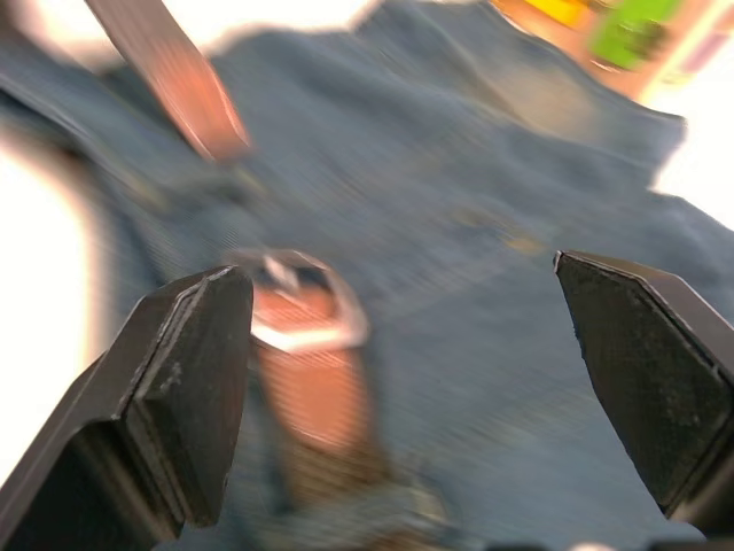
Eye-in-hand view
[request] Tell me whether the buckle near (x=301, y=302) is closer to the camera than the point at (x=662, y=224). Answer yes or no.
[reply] yes
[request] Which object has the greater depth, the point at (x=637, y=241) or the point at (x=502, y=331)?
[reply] the point at (x=637, y=241)
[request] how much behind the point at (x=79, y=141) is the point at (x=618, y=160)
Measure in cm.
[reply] 13.1 centimeters
